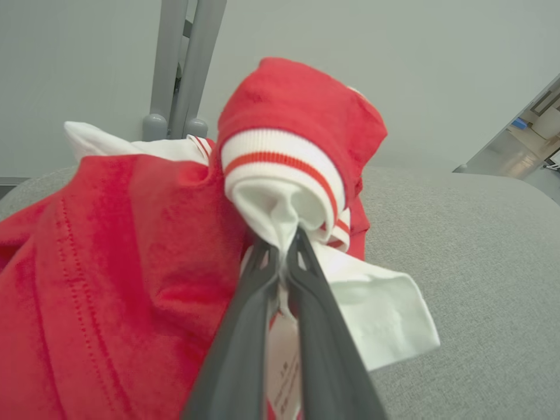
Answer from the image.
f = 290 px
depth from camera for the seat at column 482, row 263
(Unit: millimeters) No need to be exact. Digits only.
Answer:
328
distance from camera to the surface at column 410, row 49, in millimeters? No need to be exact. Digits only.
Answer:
562
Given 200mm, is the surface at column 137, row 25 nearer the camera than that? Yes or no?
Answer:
No.
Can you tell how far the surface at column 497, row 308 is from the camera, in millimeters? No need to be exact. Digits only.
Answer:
280
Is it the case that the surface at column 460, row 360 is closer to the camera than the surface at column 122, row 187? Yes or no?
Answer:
No.
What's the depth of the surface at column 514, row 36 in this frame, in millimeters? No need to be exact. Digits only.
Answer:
627
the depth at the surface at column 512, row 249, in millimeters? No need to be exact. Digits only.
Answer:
384
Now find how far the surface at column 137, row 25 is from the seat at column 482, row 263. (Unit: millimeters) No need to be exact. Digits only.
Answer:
535
